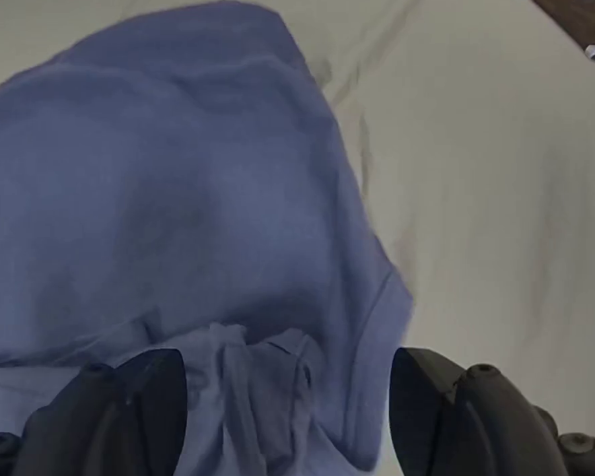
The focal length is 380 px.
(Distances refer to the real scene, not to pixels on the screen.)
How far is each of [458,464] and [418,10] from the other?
0.344 m

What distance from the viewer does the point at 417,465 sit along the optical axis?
0.305 ft

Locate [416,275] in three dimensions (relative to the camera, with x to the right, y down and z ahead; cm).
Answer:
(6.2, 2.0, 19.4)

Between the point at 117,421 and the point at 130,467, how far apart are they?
0.041 ft

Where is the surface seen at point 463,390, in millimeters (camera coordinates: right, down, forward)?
(39, 37, 82)

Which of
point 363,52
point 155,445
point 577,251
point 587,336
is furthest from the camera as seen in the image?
point 363,52

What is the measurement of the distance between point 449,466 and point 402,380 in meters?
0.036

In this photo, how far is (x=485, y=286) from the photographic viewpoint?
0.625 feet

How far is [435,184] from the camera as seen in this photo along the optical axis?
216 millimetres

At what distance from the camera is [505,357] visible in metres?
0.175

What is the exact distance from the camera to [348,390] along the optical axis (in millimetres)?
163

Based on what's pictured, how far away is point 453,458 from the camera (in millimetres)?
77

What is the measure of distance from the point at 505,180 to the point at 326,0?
221 mm

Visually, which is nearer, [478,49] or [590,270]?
[590,270]

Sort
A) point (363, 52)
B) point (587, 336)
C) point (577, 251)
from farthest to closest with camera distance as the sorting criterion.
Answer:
point (363, 52) → point (577, 251) → point (587, 336)

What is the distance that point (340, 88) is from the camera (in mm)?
248

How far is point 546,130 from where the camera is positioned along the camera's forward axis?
0.771 feet

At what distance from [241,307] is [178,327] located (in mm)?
33

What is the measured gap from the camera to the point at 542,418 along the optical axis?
0.221ft

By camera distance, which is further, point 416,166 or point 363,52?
point 363,52

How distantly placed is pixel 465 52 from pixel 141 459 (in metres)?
0.328

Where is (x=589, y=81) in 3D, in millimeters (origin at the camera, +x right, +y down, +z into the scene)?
(268, -132, 260)

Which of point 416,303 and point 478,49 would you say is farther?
point 478,49
